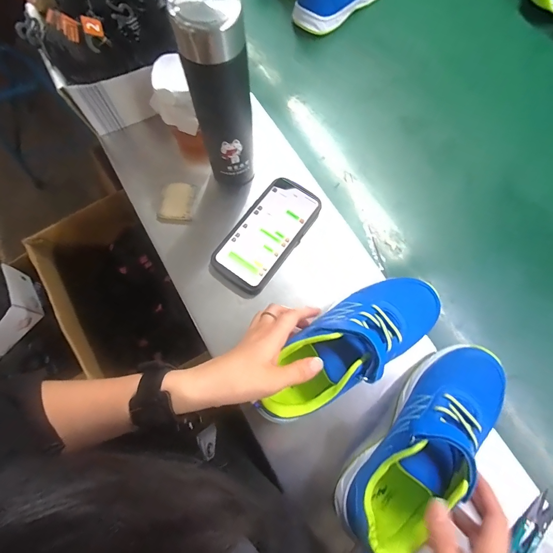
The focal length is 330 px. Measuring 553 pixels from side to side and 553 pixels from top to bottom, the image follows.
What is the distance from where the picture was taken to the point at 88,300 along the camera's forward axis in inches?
33.89

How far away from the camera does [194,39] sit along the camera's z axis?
0.278 m

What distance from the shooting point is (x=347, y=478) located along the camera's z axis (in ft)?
1.165

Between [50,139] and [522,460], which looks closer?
[522,460]

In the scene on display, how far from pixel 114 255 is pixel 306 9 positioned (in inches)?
26.12

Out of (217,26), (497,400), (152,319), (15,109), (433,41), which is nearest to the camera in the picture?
(217,26)

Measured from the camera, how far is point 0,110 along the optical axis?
100.0 cm

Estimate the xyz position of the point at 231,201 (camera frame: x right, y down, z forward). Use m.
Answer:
(-0.071, -0.117, 0.520)

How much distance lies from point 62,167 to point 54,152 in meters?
0.067

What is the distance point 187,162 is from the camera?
52.3 cm

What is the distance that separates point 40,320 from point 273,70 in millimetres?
849

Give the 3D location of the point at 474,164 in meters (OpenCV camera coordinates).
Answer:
(0.298, -0.168, 0.501)

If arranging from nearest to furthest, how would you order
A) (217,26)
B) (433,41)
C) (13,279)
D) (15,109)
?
(217,26)
(433,41)
(13,279)
(15,109)

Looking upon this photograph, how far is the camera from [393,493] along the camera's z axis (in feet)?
1.132

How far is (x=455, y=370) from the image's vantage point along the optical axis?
0.353m

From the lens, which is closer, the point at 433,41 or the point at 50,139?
the point at 433,41

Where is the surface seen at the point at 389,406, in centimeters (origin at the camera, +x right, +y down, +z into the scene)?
(13.7, 15.8, 40.5)

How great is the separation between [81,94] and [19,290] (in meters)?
0.671

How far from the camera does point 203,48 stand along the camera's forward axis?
0.286 m

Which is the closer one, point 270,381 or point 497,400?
point 270,381

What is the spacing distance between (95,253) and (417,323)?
79.3 cm

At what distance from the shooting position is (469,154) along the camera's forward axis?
0.505 meters

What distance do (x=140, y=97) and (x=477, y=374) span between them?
1.795 feet
